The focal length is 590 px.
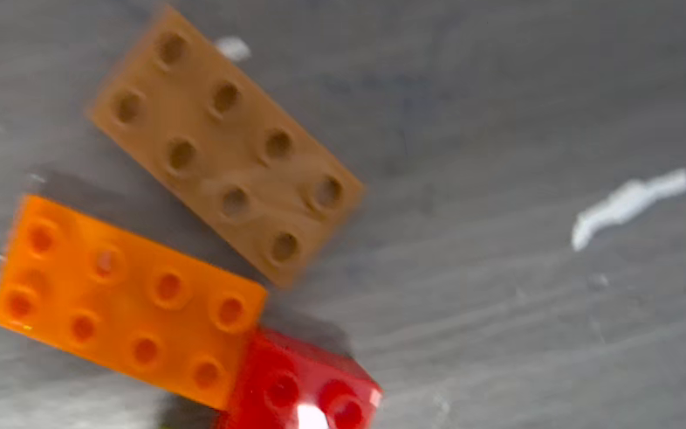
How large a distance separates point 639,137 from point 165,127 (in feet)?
0.391

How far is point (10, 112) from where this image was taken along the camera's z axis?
0.130 m

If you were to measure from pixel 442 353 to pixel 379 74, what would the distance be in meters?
0.069

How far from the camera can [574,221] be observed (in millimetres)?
171

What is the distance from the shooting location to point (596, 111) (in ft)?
0.556

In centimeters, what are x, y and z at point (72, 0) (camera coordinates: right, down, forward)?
(-6.5, -4.9, 13.2)

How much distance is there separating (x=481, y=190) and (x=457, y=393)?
50 mm

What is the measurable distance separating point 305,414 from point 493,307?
2.30 inches

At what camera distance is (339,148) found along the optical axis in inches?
6.03

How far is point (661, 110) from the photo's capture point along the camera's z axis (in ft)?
0.570

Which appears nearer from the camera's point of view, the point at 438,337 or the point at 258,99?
the point at 258,99

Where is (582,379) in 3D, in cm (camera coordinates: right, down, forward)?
(6.0, 4.1, 17.6)

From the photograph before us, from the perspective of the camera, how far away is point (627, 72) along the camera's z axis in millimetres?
171

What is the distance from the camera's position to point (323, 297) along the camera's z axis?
0.509 ft

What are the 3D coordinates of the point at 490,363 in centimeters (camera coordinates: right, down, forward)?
(3.6, 3.7, 16.9)

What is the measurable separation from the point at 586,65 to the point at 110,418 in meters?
0.146

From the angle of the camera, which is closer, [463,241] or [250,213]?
[250,213]

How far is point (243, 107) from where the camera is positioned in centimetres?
13.4

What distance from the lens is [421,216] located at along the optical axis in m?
0.160

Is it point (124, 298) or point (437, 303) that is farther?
point (437, 303)

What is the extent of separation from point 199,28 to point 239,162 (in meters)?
0.033
